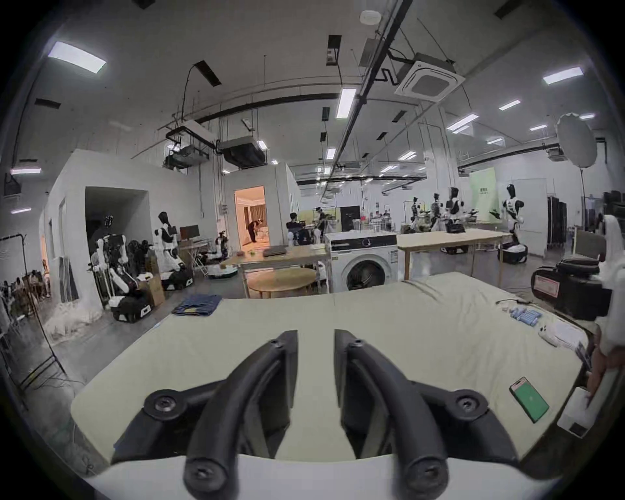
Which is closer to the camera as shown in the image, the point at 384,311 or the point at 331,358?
the point at 331,358

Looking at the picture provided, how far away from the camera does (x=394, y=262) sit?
1497 millimetres

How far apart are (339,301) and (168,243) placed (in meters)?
3.552

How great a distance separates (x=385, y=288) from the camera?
1061mm

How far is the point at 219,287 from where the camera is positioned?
2.946 m

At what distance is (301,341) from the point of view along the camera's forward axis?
0.657 meters

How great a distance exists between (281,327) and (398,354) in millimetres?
490

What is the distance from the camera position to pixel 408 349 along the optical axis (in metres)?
0.522

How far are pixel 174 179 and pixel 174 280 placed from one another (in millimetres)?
3197

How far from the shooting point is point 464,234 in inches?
65.28

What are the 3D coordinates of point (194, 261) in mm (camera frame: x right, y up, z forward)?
(-2796, -262, 3822)

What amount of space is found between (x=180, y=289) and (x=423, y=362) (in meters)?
3.769

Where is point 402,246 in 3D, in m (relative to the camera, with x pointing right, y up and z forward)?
(0.768, 0.036, 1.477)

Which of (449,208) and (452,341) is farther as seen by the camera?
(449,208)

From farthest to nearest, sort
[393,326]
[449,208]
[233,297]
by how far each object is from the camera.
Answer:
[449,208], [233,297], [393,326]

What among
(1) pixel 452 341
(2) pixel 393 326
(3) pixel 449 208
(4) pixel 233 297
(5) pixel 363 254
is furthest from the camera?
(3) pixel 449 208

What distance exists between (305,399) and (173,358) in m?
0.531

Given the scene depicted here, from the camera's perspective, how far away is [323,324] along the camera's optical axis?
0.772 meters

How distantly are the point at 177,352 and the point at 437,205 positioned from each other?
5620mm

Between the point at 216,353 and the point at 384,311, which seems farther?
the point at 384,311

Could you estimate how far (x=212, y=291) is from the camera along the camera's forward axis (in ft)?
9.134

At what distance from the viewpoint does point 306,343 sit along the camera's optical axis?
0.642 metres

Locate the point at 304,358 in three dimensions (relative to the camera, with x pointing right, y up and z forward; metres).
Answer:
(-0.028, -0.363, 0.555)
